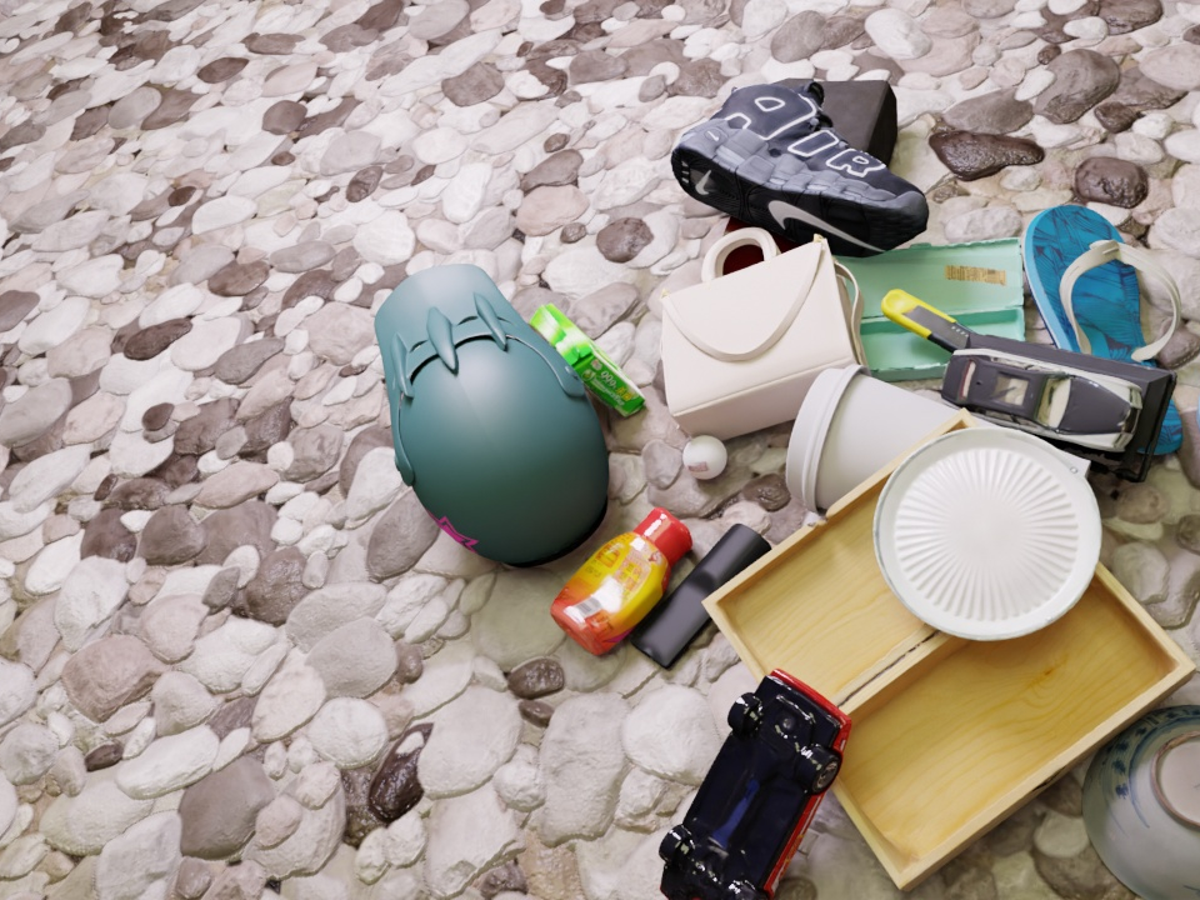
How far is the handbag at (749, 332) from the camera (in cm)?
106.9
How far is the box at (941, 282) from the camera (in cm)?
108.1
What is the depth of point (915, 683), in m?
0.79
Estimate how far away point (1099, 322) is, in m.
0.97
